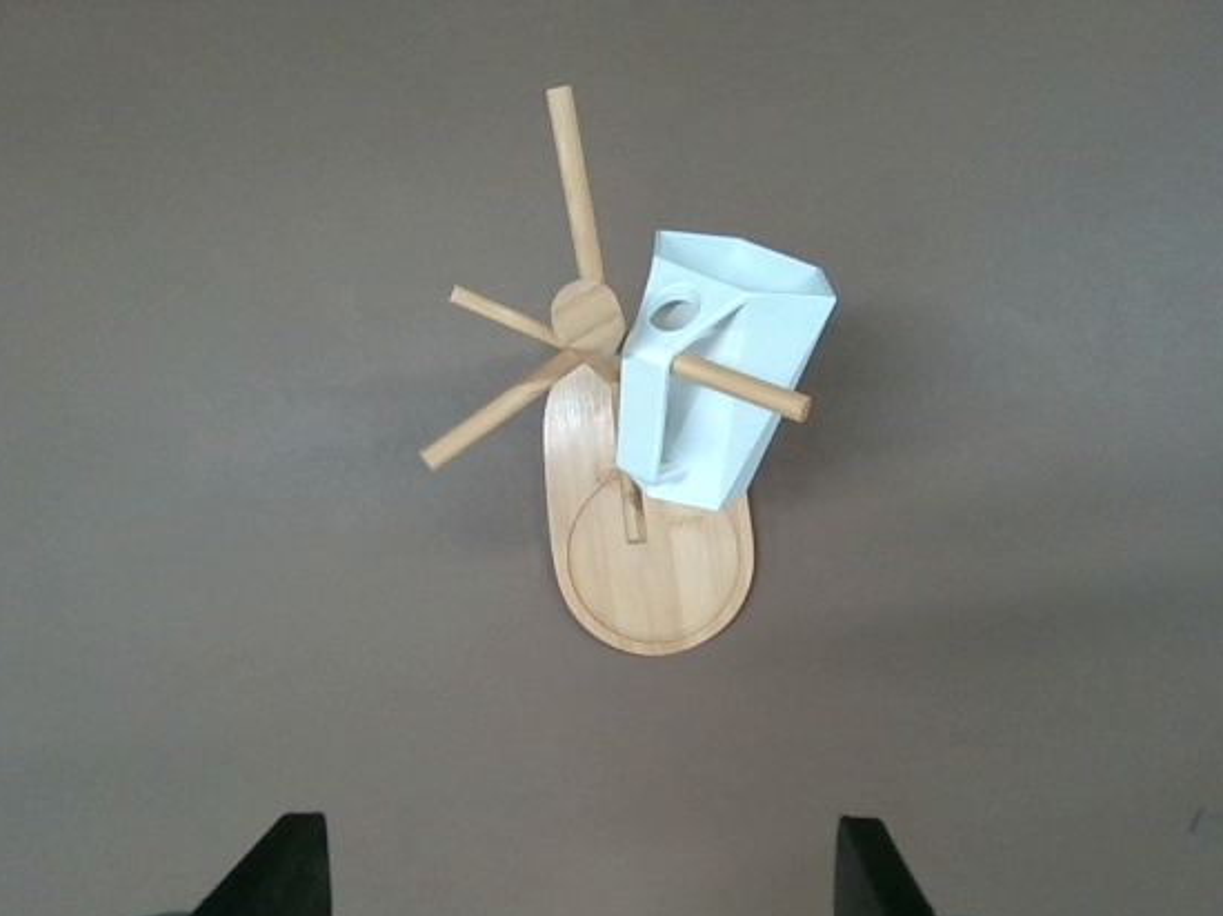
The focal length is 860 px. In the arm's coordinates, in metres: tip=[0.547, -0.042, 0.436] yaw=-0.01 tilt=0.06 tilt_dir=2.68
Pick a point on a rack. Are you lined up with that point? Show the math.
Rack: pixel (652, 581)
Spot straight below the gripper: (659, 595)
Offset right in the image: about -0.004 m
Offset up in the image: about 0.010 m
Image right, in the arm's axes = (cos(yaw), sin(yaw)) = (cos(-0.01), sin(-0.01)) = (1.000, -0.010)
Image up, in the arm's axes = (-sin(yaw), cos(yaw)) = (0.010, 1.000)
Move = offset right * image right + offset up * image up = -0.004 * (1.000, -0.010) + 0.010 * (0.010, 1.000) = (-0.004, 0.010) m
Goal = tip + move = (0.547, -0.042) + (-0.004, 0.010) = (0.543, -0.032) m
Length of the move = sqrt((-0.004)^2 + 0.010^2) = 0.011 m
Lined up (within 0.02 m)? 0.011 < 0.02, so yes
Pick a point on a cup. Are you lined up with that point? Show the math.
Cup: pixel (701, 450)
Spot straight below the gripper: (659, 595)
Offset right in the image: about 0.027 m
Offset up in the image: about 0.089 m
Image right, in the arm's axes = (cos(yaw), sin(yaw)) = (cos(-0.01), sin(-0.01)) = (1.000, -0.010)
Image up, in the arm's axes = (-sin(yaw), cos(yaw)) = (0.010, 1.000)
Move = offset right * image right + offset up * image up = 0.027 * (1.000, -0.010) + 0.089 * (0.010, 1.000) = (0.028, 0.089) m
Goal = tip + move = (0.547, -0.042) + (0.028, 0.089) = (0.575, 0.047) m
Length of the move = sqrt(0.028^2 + 0.089^2) = 0.093 m
Lined up (within 0.02 m)? 0.093 >= 0.02, so no
